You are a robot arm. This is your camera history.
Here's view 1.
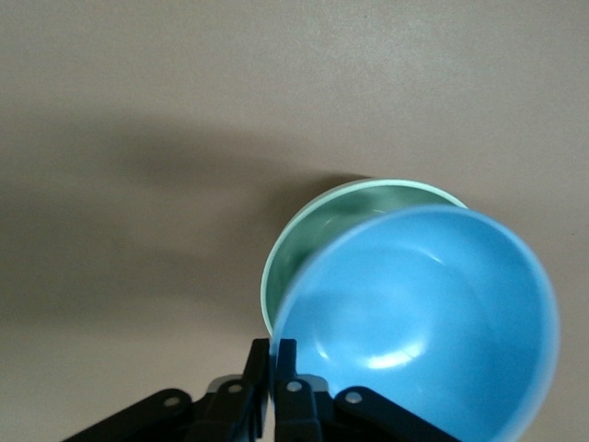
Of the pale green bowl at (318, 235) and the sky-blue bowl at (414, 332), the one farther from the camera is the pale green bowl.
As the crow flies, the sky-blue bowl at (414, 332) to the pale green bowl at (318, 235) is 8.0 cm.
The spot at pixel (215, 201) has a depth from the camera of 23.0 cm.
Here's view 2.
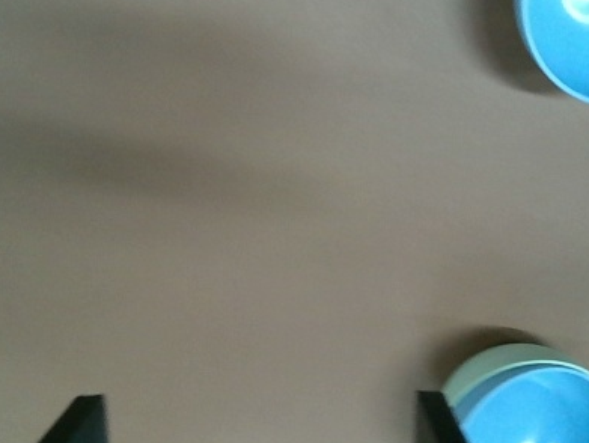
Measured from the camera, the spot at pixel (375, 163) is 40.2 cm away.
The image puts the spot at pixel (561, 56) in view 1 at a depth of 21.2 cm.
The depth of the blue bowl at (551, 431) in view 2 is 46.8 cm.
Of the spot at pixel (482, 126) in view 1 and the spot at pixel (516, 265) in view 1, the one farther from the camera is the spot at pixel (482, 126) in view 1.
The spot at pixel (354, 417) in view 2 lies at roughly 48.6 cm from the camera.
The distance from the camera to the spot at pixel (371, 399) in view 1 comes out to 10.9 cm.
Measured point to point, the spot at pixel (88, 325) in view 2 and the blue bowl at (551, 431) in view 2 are 37.0 cm apart.
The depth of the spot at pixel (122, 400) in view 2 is 47.1 cm.
